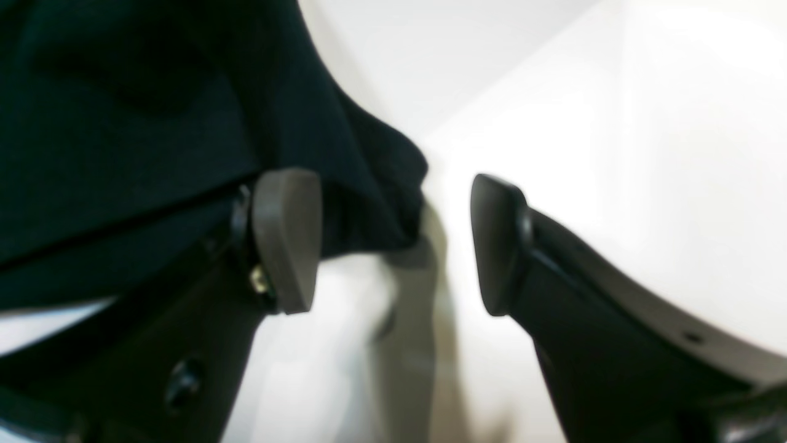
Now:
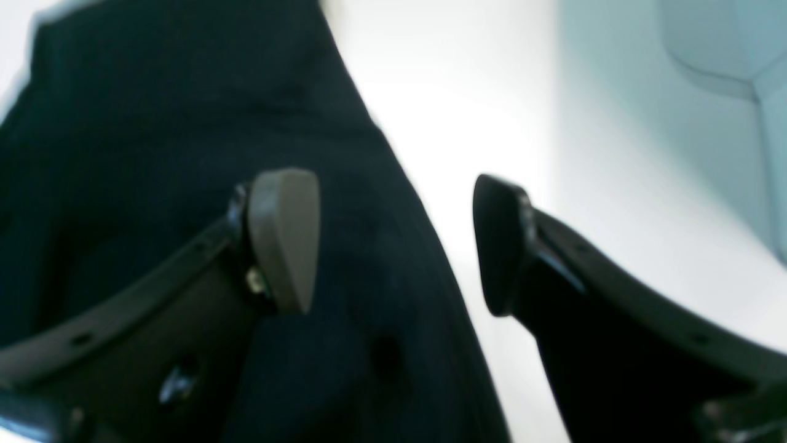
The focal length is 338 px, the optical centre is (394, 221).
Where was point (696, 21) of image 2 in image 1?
out of view
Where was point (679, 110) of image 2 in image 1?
out of view
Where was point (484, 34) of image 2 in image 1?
out of view
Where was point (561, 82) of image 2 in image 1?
out of view
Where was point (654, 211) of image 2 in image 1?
out of view
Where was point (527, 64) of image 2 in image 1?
out of view
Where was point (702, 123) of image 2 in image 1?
out of view
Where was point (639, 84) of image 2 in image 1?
out of view
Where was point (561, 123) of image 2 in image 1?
out of view
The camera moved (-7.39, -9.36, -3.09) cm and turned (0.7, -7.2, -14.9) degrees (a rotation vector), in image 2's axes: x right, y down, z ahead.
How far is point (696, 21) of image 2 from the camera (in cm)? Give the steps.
Same point in image 1: out of view, so can't triangulate
Depth by eye: about 21.0 cm
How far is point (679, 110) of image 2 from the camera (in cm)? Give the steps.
Same point in image 1: out of view, so can't triangulate
Depth by eye: about 20.1 cm
